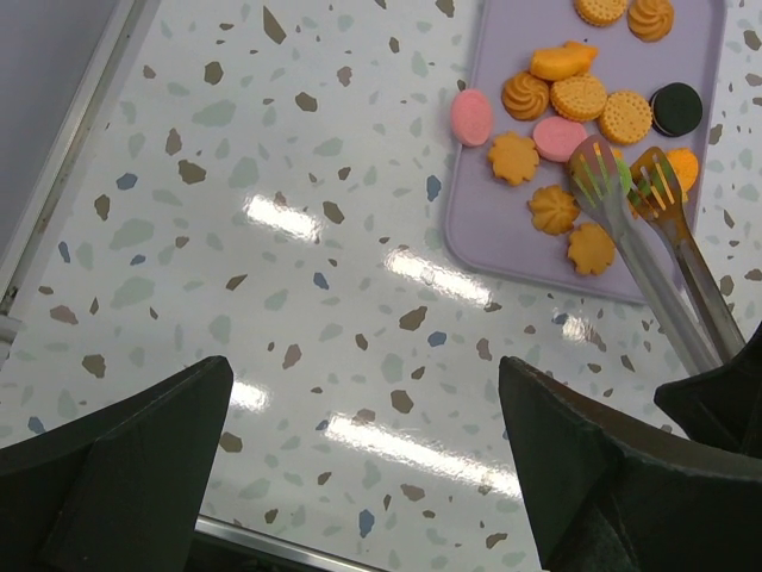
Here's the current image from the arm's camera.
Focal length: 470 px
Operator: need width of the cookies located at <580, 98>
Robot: approximately 4.7 cm
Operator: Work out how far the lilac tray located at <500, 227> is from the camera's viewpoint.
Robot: approximately 38.7 cm
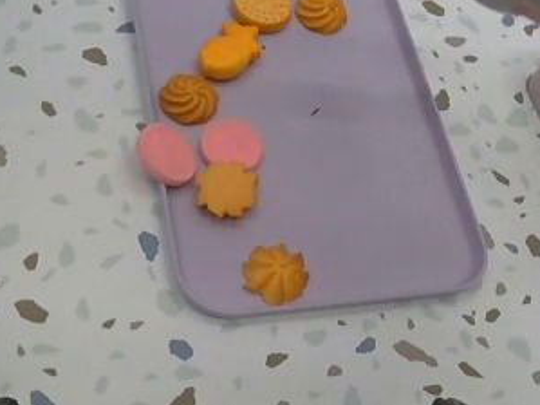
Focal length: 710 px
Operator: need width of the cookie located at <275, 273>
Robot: approximately 4.1 cm
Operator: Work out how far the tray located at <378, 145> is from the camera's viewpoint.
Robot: approximately 52.7 cm
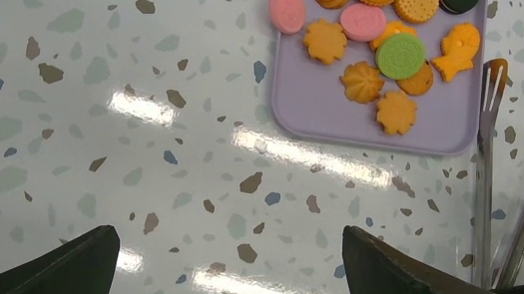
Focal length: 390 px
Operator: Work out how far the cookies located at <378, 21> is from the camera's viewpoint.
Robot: approximately 37.7 cm
